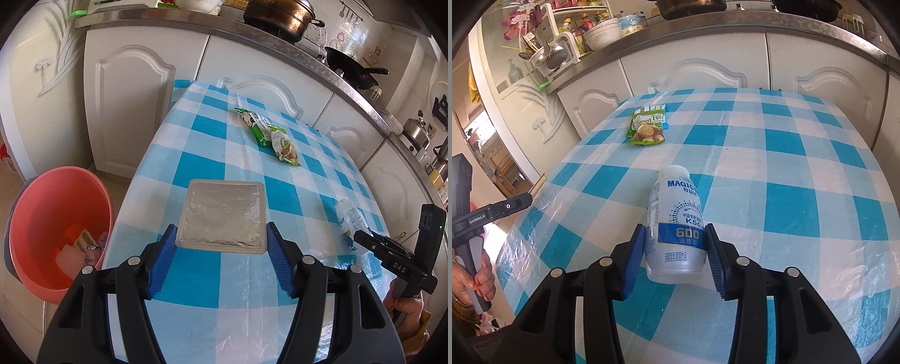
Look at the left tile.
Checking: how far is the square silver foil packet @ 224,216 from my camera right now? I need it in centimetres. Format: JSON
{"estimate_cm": 12.2}
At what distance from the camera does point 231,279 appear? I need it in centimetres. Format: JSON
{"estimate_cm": 12.8}
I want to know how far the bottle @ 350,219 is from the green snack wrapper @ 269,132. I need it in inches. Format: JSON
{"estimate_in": 8.2}
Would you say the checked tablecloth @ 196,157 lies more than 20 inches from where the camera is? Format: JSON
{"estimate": false}
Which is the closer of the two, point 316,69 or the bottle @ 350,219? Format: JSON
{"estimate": "bottle @ 350,219"}
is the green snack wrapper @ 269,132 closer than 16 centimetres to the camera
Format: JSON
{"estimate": false}
